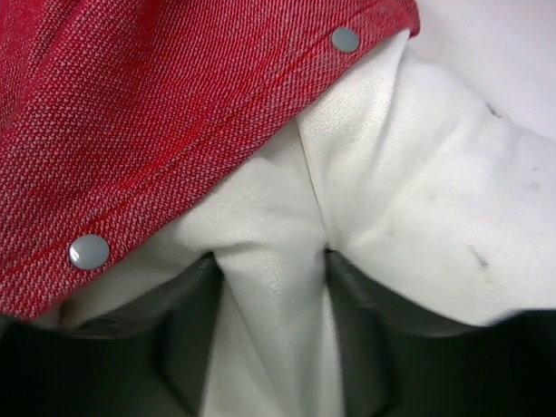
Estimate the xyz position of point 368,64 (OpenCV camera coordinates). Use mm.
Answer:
(36, -57, 141)

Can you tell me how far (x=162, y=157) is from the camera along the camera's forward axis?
0.397 feet

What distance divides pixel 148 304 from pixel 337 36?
113mm

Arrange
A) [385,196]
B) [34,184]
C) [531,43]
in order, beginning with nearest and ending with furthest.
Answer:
[34,184] → [385,196] → [531,43]

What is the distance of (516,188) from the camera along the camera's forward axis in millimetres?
143

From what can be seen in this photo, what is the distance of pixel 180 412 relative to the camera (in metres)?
0.084

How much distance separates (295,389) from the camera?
11.7cm

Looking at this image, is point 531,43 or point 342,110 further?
point 531,43

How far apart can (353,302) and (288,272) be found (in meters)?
0.034

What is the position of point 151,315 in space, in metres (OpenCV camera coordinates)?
(-0.028, 0.023, 0.078)

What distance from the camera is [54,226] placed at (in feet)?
0.353

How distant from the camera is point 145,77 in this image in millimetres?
123

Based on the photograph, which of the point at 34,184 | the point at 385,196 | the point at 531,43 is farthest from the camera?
the point at 531,43

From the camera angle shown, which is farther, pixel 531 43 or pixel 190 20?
pixel 531 43

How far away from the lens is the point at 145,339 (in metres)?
0.063

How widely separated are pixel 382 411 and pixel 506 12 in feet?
1.175

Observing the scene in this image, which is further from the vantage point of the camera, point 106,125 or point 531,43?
point 531,43

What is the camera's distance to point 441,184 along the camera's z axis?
0.145m

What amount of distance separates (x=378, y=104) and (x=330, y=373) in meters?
0.101

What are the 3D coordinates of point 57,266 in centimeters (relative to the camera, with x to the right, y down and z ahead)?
(-6.6, 1.7, 10.5)

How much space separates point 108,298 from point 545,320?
0.412ft

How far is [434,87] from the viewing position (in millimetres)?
150

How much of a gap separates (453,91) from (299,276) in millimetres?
104
